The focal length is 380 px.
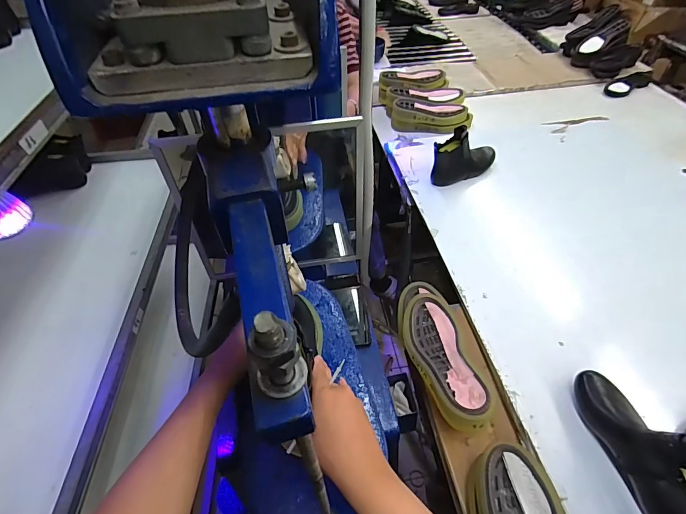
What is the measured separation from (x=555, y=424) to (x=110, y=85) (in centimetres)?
73.8

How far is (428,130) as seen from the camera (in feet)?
4.374

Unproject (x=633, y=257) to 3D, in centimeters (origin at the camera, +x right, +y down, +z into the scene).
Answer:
(73.9, 0.2, 95.0)

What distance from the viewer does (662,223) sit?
3.333 feet

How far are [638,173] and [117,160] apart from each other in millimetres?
1633

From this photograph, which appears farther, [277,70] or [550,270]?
[550,270]

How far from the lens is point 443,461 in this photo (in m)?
0.635

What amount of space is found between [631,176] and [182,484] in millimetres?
1353

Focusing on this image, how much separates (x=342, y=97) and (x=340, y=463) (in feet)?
2.189

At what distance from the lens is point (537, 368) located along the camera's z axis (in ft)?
2.276

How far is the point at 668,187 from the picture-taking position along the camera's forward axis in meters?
1.063

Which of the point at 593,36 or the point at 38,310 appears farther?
the point at 593,36

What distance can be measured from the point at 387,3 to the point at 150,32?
230.8cm

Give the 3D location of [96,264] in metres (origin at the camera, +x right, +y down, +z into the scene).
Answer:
(-0.667, 0.022, 1.024)

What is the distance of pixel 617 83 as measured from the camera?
146.1 centimetres

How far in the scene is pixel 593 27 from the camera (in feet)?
5.166

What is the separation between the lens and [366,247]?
1.186m

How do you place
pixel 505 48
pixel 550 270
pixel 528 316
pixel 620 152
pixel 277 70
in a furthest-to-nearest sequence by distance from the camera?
1. pixel 505 48
2. pixel 620 152
3. pixel 550 270
4. pixel 528 316
5. pixel 277 70

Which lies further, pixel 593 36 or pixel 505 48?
pixel 505 48

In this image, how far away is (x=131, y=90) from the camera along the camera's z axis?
209 millimetres

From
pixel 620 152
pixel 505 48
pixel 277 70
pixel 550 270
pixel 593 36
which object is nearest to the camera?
pixel 277 70

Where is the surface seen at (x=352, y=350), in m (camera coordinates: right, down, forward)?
(0.017, 0.152, 0.611)

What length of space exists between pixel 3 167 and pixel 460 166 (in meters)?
0.952
